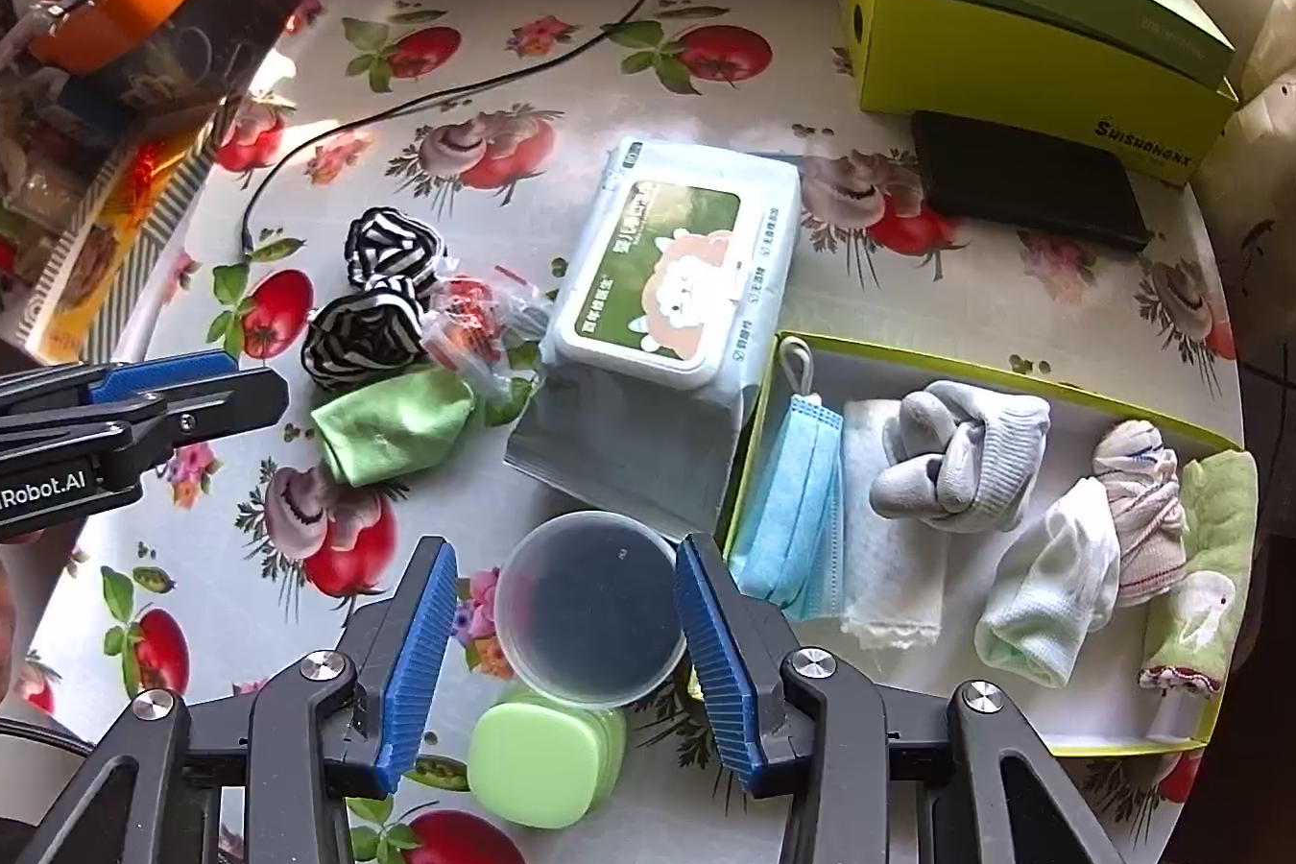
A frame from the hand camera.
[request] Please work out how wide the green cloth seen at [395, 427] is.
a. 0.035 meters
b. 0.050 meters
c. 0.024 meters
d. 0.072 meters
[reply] b. 0.050 meters
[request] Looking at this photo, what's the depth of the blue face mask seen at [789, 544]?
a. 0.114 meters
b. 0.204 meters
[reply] b. 0.204 meters
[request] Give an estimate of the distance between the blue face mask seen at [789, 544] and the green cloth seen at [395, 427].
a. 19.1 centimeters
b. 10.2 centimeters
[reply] a. 19.1 centimeters
